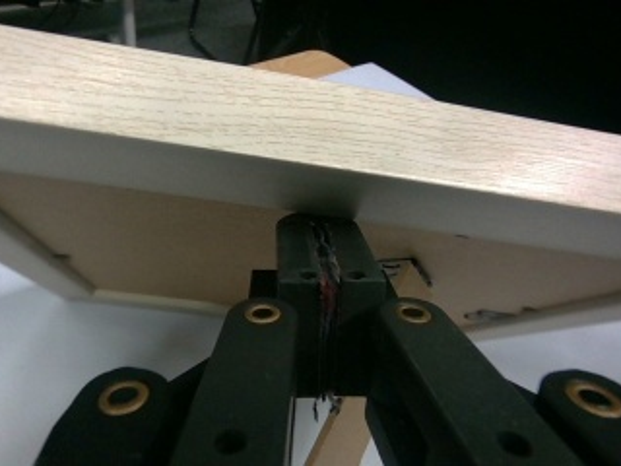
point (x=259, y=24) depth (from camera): 154 cm
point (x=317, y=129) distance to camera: 8 cm
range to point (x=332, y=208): 10 cm
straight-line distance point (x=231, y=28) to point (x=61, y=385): 208 cm
